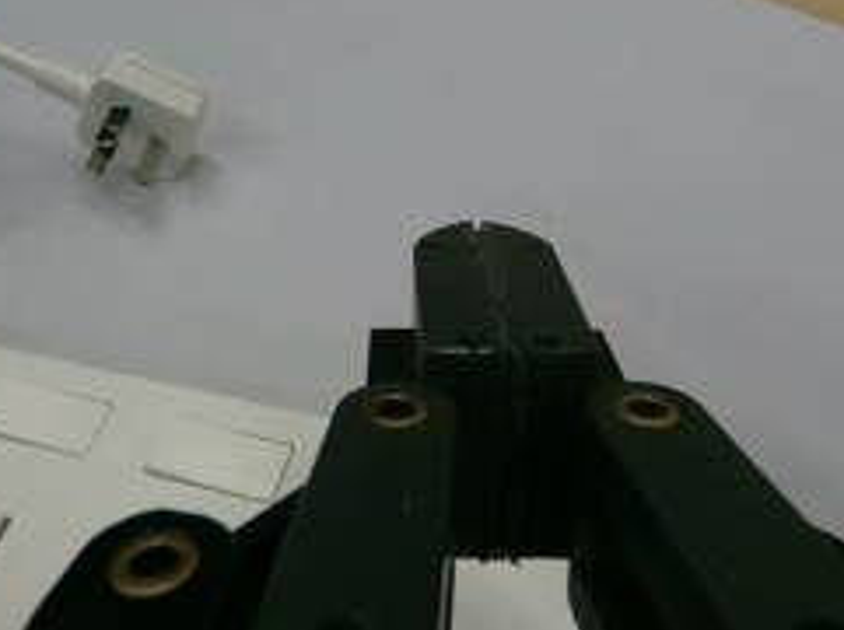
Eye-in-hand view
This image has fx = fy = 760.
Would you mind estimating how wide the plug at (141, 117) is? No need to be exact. 4 cm
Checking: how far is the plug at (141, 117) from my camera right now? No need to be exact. 24 cm
